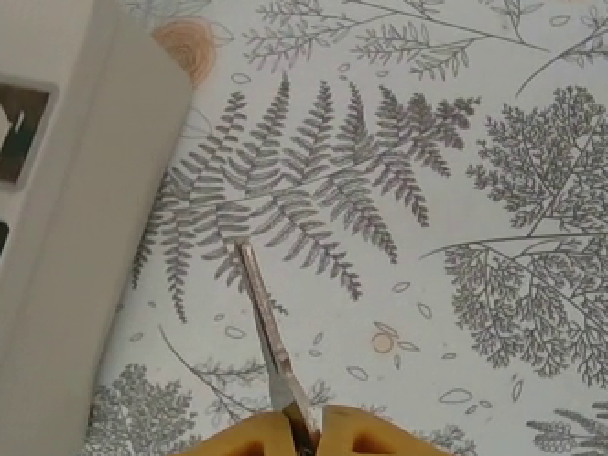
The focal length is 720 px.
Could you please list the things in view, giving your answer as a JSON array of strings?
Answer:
["pale box-like object with openings", "surface with a printed fern and leaf pattern", "thin metallic object", "yellow-orange gripper fingers"]
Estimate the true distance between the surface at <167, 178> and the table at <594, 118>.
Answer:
~6.9 inches
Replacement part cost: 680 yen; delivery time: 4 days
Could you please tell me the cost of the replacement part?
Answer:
680 yen
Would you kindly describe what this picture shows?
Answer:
A gripper with yellow-orange fingers is at the bottom edge with a thin metallic object extending from it over a surface printed with ferns and leaves, beside a pale box-like object on the left.
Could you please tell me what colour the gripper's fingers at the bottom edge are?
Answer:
The gripper's fingers are yellow-orange.
